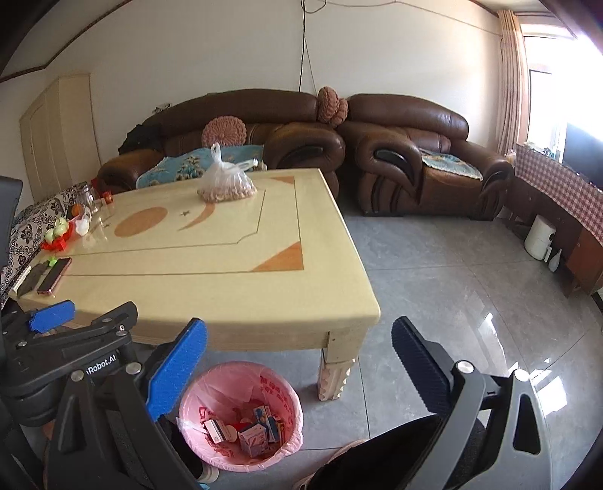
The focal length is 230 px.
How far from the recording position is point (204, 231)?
0.55 metres

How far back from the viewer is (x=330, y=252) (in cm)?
46.9

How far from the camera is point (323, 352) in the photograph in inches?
17.59

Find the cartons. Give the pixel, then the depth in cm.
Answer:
[253, 430], 45.0 cm

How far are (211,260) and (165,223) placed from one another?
0.28m

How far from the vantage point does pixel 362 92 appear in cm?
170.9

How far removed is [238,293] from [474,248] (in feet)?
5.11

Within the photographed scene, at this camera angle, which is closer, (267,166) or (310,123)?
(267,166)

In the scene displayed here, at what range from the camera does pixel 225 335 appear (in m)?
0.34

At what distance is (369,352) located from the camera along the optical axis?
750 mm

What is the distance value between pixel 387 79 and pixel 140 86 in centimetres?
247.3

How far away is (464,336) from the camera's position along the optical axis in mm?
743

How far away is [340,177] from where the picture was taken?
158.6cm

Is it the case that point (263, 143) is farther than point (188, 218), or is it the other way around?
point (263, 143)

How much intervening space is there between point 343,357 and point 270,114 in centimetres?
181.5

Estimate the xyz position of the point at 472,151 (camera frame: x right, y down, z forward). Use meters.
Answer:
(1.520, -0.895, 1.446)

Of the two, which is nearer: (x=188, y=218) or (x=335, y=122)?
(x=188, y=218)

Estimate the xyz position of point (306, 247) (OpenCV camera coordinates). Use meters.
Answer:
(0.017, -0.015, 0.487)

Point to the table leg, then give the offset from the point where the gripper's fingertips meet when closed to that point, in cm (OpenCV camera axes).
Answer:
(335, 377), offset (9.0, 26.2, 37.2)
